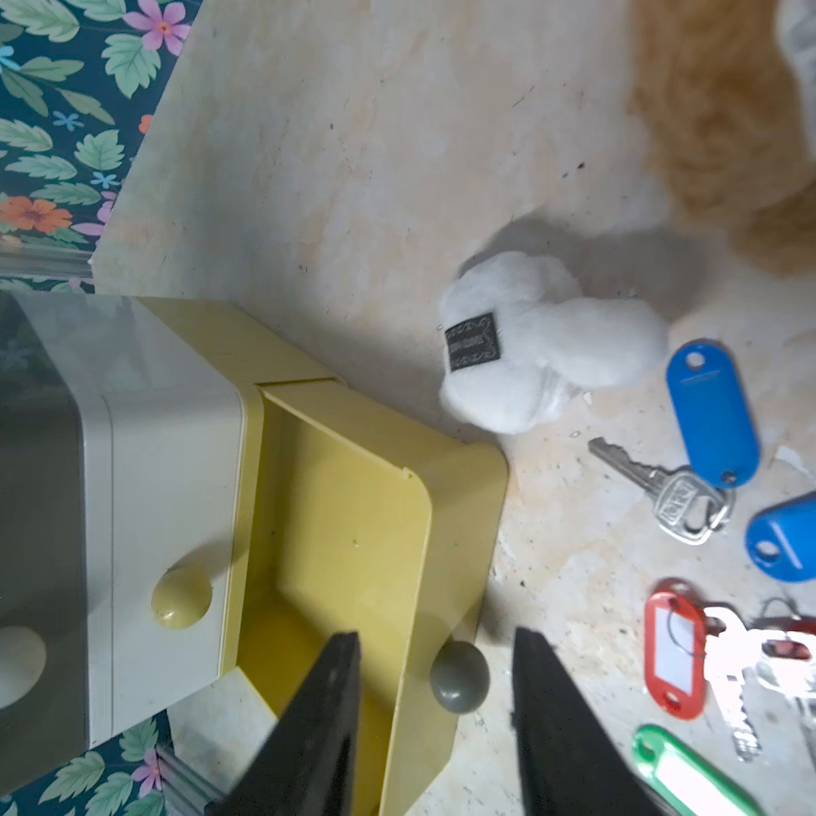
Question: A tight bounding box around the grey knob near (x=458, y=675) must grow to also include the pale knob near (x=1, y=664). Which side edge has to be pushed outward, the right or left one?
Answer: left

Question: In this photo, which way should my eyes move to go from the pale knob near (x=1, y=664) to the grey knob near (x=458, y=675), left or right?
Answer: right

